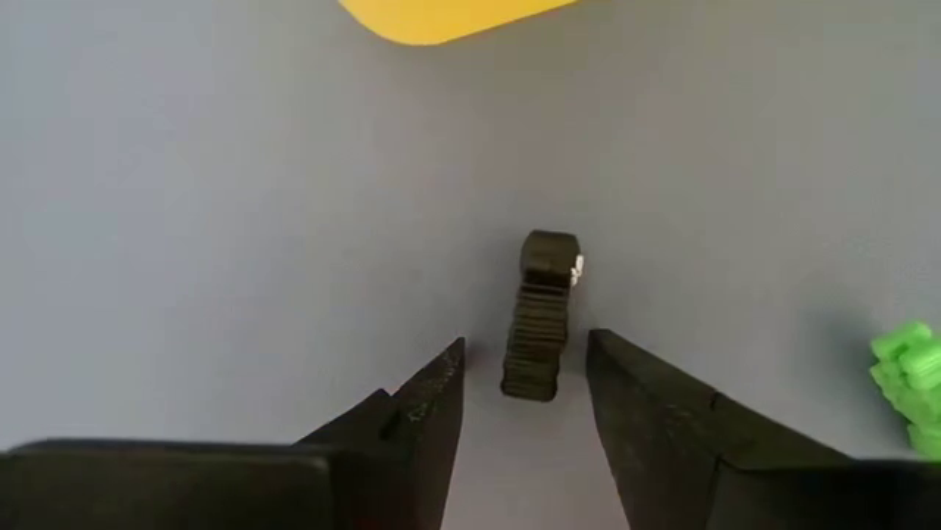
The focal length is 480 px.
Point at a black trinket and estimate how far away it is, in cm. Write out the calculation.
Pixel: (537, 317)
Edge pixels: (529, 400), (556, 233)
Apparent size = sqrt((556 - 529)**2 + (400 - 233)**2) = 169 px
Actual size ~ 3.5 cm
Distance = focal length * actual size / apparent size = 480 * 3.5 / 169 = 9.9 cm
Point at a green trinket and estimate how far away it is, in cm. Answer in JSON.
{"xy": [912, 376], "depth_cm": 9.5}
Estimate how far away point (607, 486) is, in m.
0.111
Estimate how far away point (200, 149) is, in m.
0.107
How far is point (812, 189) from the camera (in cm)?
10.6
